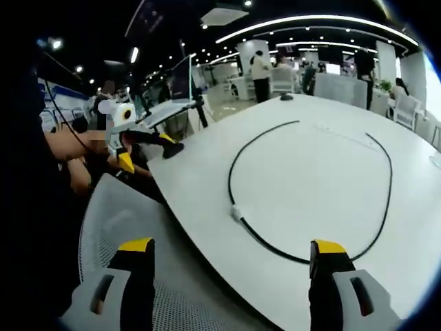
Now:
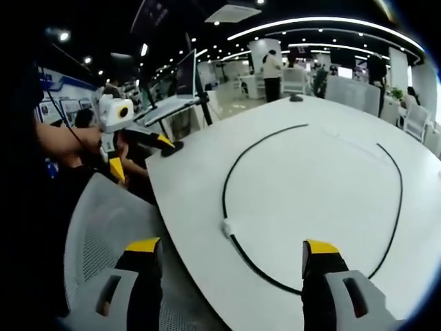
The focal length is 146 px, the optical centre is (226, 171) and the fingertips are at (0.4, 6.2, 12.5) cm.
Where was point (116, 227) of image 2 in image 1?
[129, 222]
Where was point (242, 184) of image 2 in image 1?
[245, 174]
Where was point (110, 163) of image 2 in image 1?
[120, 158]
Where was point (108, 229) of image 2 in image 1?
[122, 224]
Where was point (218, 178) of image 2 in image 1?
[222, 171]
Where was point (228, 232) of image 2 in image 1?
[238, 216]
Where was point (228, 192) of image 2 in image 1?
[233, 182]
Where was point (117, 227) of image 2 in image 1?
[130, 222]
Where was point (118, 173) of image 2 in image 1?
[128, 166]
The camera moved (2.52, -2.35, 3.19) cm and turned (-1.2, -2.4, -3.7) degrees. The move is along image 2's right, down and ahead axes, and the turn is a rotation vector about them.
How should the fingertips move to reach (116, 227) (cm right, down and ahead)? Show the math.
Match in image 1: (129, 222)
Lens distortion: too large to triangulate
Depth by eye ≈ 20.6 cm
Right of the camera ≈ -21.4 cm
Down from the camera ≈ 10.8 cm
Offset = (right, down, depth) - fingertips = (-21.4, 10.8, 20.6) - (0.4, 6.2, 12.5) = (-21.8, 4.6, 8.1) cm
If I closed now, would that point be between the fingertips? no
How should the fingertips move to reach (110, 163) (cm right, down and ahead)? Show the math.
Match in image 1: (120, 158)
Lens distortion: too large to triangulate
Depth by eye ≈ 18.9 cm
Right of the camera ≈ -19.7 cm
Down from the camera ≈ -1.2 cm
Offset = (right, down, depth) - fingertips = (-19.7, -1.2, 18.9) - (0.4, 6.2, 12.5) = (-20.1, -7.4, 6.4) cm
If I closed now, would that point be between the fingertips? no
